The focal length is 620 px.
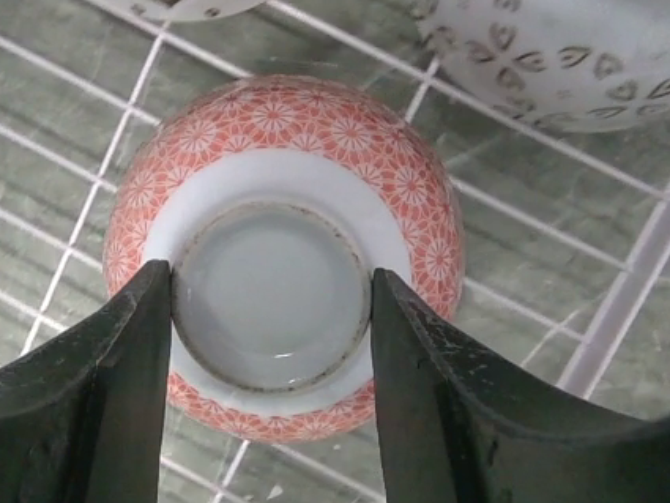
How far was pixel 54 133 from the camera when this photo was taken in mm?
242

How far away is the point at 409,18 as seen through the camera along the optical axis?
0.23m

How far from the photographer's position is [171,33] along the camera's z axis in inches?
9.27

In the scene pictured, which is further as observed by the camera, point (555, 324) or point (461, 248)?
point (555, 324)

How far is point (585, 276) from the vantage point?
252mm

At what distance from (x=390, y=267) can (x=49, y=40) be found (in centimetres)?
17.8

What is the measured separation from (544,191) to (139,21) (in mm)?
173

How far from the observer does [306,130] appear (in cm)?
15.6

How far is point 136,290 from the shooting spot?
0.409ft

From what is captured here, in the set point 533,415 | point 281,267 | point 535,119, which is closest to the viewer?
point 533,415

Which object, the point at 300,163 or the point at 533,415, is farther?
the point at 300,163

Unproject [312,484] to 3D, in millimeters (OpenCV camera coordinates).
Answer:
(-10, 98, 267)

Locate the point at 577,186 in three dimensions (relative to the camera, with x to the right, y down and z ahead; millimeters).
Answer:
(94, -25, 246)

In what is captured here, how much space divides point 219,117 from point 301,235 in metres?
0.04

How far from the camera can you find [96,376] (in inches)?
3.49

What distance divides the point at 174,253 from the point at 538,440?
0.11 meters

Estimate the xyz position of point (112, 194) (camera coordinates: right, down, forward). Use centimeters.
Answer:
(-9.2, -2.3, 24.7)

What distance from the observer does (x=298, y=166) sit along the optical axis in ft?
0.50

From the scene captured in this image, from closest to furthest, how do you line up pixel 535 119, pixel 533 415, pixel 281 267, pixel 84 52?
pixel 533 415 → pixel 281 267 → pixel 535 119 → pixel 84 52

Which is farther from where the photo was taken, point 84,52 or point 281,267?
point 84,52

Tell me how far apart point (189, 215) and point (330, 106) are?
1.84 inches

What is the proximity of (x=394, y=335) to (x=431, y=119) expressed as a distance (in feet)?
0.49

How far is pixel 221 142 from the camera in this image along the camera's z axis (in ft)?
0.51
